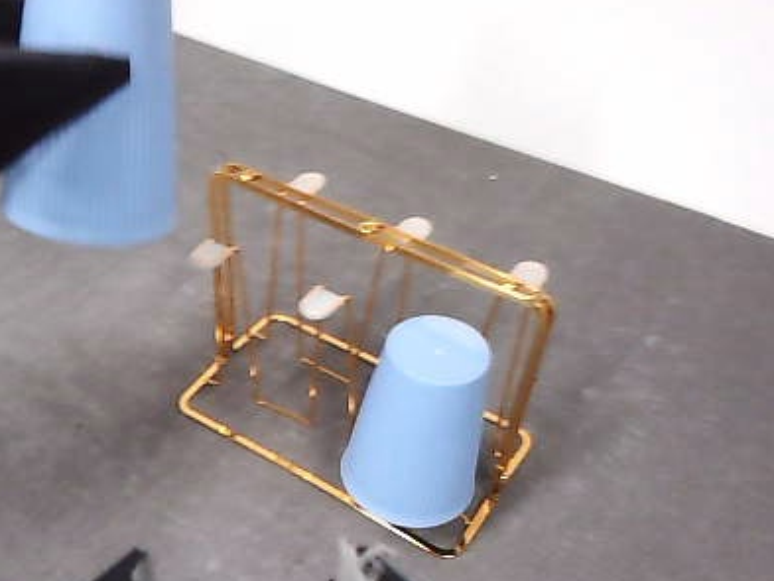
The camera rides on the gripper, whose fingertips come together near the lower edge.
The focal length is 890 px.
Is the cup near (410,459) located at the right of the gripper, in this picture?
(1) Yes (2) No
1
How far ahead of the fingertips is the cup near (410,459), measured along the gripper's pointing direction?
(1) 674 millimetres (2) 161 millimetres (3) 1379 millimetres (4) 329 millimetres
4
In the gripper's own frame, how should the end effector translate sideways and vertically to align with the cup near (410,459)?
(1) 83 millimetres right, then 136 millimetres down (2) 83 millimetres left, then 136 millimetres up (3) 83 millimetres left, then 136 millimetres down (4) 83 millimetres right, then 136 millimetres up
1
